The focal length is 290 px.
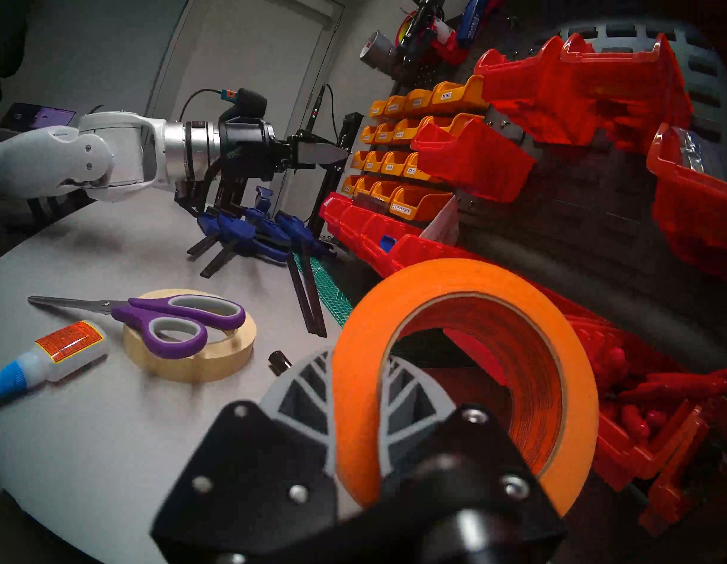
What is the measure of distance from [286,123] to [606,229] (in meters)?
2.320

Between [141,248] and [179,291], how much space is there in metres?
0.184

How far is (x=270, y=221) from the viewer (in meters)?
0.707

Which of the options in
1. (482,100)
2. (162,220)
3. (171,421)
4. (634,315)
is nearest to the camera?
(171,421)

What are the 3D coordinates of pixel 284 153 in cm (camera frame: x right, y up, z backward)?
(-9.7, 15.9, -34.2)

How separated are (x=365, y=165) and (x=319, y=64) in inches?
75.32

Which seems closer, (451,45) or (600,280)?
(600,280)

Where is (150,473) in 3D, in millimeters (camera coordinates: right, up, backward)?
(-120, -109, -135)

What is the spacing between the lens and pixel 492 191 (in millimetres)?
403

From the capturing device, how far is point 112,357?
195mm

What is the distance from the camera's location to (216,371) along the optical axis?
222 mm

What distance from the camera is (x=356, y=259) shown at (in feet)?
2.730

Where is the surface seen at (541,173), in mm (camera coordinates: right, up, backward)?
(264, 159, -397)

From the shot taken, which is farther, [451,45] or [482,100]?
[451,45]

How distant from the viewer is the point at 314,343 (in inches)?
13.38

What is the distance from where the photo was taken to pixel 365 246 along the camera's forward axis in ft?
1.413

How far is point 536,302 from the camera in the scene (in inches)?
5.02

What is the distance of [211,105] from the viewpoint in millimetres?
1840

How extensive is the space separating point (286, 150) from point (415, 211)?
262 millimetres

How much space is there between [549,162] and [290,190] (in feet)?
7.274

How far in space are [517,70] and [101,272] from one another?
0.518 meters

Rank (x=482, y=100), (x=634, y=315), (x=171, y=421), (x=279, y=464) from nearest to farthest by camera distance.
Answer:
(x=279, y=464) → (x=171, y=421) → (x=634, y=315) → (x=482, y=100)

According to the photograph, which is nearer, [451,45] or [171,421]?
[171,421]
